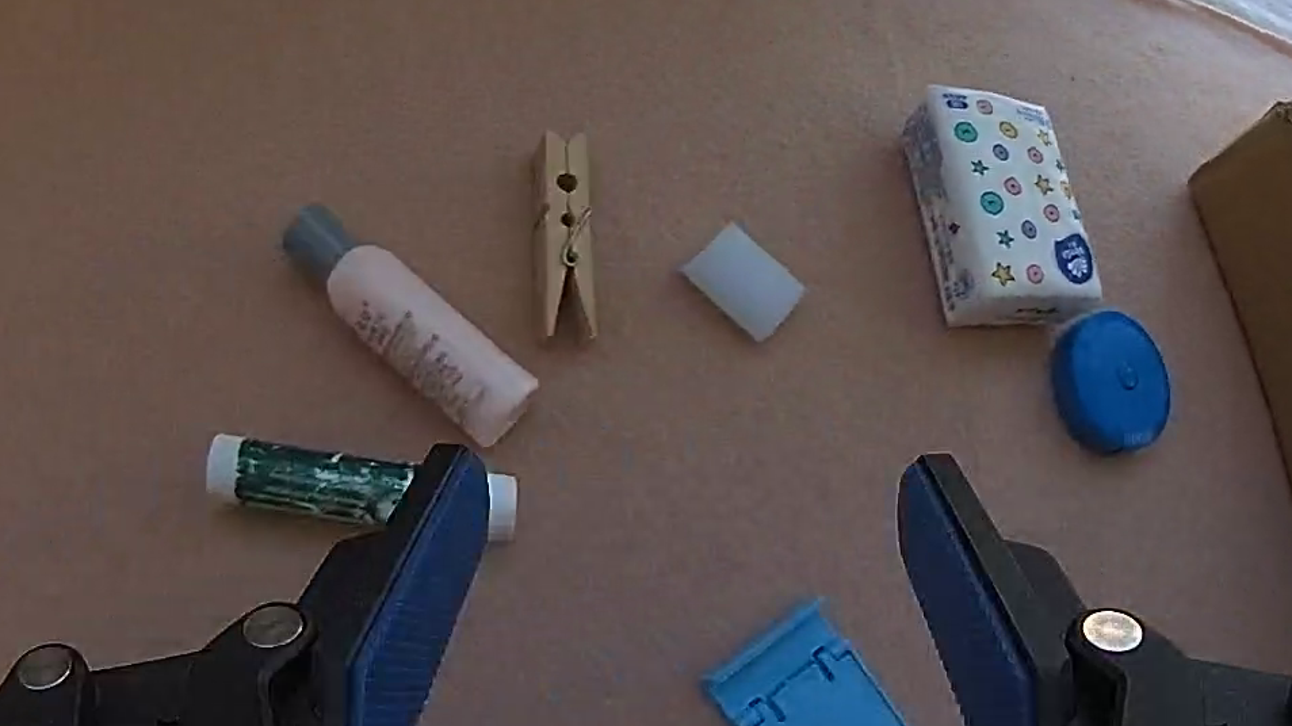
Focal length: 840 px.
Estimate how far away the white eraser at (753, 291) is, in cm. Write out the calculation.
Physical size ≈ 2.9 cm
Opposite edges: (706, 246), (785, 321)
Size in pixels = √((785 − 706)² + (321 − 246)²) = 109 px
Depth = focal length × physical size ÷ size in pixels = 840 × 2.9 ÷ 109 = 22.3 cm
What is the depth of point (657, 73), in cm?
25.8
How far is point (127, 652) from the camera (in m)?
0.14
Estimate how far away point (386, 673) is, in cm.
7.4
